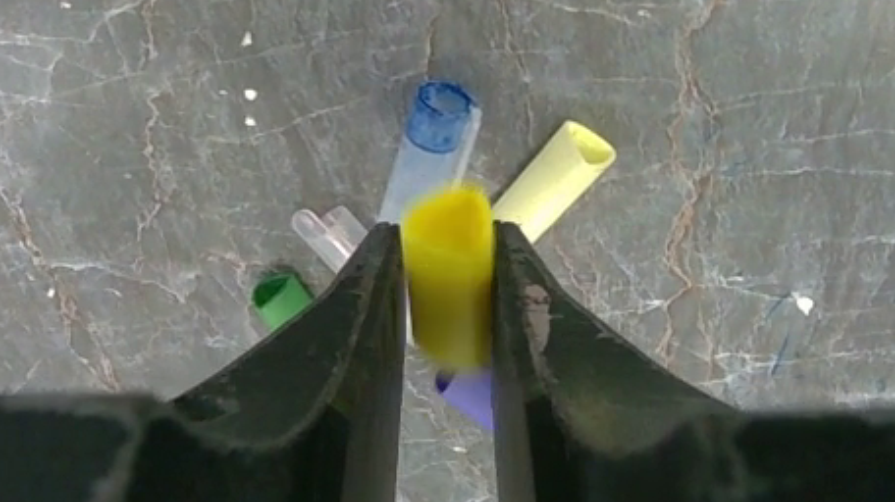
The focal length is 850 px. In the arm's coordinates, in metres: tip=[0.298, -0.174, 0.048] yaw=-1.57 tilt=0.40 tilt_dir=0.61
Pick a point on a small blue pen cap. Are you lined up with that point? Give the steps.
Small blue pen cap: pixel (440, 110)
Spot straight below the gripper: (445, 240)
Offset right in the picture ≈ -0.009 m
Offset up in the picture ≈ 0.008 m
Picture right, in the arm's axes = (cos(yaw), sin(yaw)) = (cos(-1.57), sin(-1.57)) = (0.001, -1.000)
Picture up, in the arm's axes = (-sin(yaw), cos(yaw)) = (1.000, 0.001)
Move = offset right · picture right + offset up · picture up = -0.009 · (0.001, -1.000) + 0.008 · (1.000, 0.001) = (0.008, 0.009) m
New position = tip + move = (0.298, -0.174) + (0.008, 0.009) = (0.306, -0.165) m
Distance to move = √(0.008² + 0.009²) = 0.012 m
Lined up (within 0.02 m)? 0.012 < 0.02, so yes
